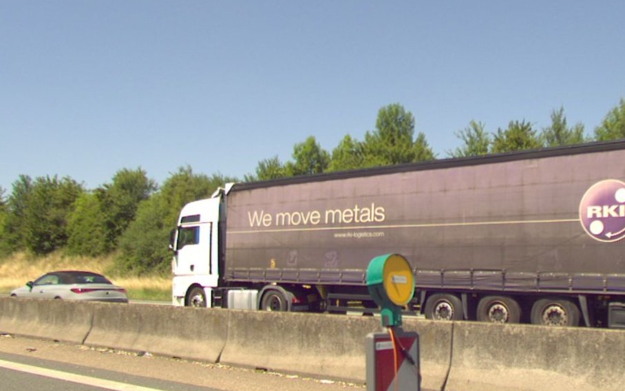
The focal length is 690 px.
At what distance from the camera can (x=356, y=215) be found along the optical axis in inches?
680

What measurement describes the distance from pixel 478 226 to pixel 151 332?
7.20m

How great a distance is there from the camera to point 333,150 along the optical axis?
53.1m

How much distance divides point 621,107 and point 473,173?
92.4ft

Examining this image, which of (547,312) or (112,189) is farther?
(112,189)

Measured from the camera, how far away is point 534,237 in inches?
541

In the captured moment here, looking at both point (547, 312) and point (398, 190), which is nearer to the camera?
point (547, 312)

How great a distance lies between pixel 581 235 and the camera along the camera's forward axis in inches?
514

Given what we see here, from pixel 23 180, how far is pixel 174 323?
231 feet

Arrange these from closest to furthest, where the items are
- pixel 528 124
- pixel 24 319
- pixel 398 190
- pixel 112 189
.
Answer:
pixel 24 319 < pixel 398 190 < pixel 528 124 < pixel 112 189

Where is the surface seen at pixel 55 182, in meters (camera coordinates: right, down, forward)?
(-24.91, -1.12, 70.21)

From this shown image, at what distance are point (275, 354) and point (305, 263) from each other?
9.05 meters

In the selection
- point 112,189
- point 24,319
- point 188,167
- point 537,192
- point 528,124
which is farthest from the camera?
point 112,189

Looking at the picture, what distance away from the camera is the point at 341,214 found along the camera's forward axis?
1767 cm

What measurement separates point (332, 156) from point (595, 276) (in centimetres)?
4073

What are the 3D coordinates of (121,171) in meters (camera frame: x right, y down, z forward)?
(-16.36, -1.88, 61.78)

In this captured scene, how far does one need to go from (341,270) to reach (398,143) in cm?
3491

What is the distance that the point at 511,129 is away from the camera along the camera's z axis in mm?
43241

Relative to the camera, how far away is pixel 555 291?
13.3 meters

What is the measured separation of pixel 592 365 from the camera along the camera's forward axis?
6.23m

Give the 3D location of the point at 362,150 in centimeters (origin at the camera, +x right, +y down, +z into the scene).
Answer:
(386, -328, 5215)

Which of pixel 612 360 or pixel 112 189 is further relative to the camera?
pixel 112 189

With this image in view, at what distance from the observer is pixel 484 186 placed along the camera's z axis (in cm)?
1473
